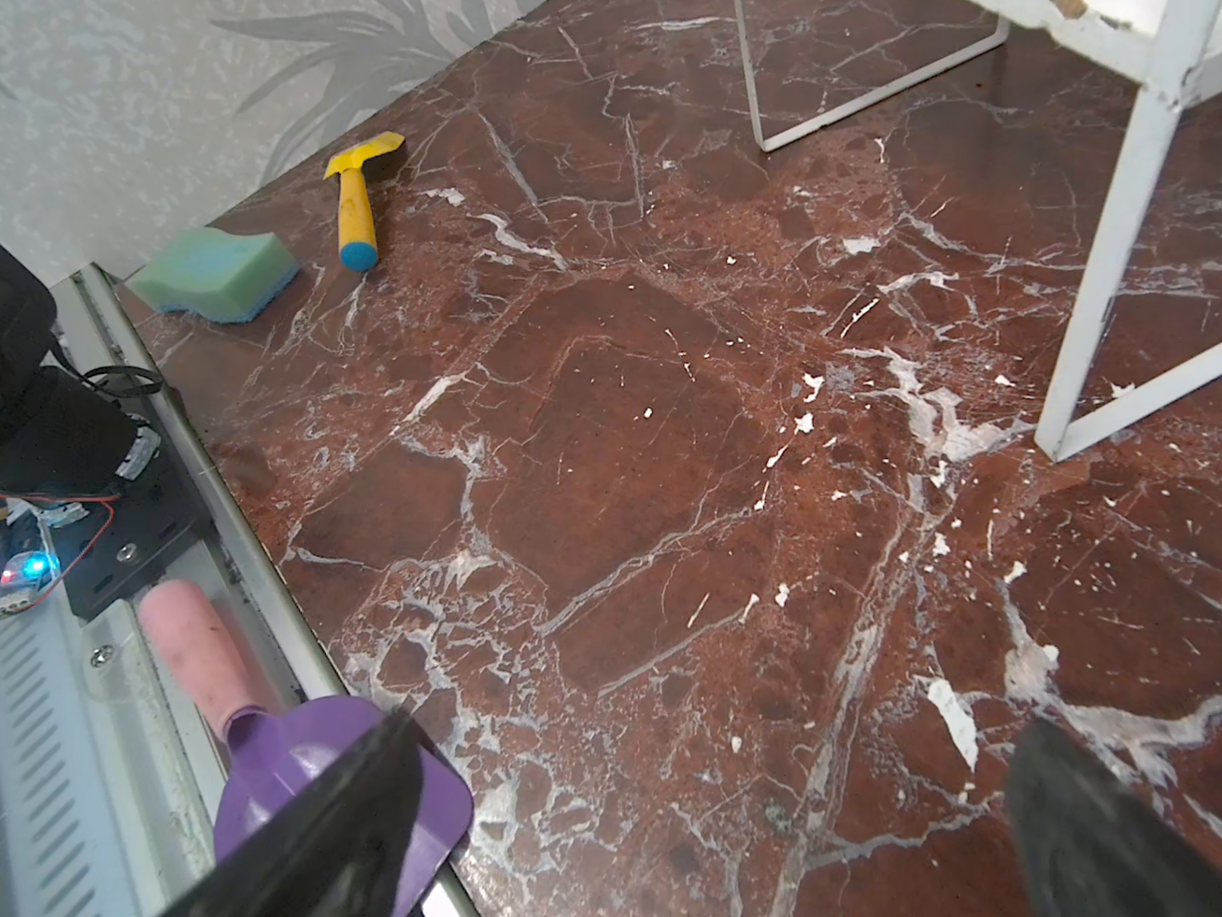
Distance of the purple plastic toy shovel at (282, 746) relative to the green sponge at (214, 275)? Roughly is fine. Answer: 36 cm
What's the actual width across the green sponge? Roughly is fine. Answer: 7 cm
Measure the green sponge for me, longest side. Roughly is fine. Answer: 12 cm
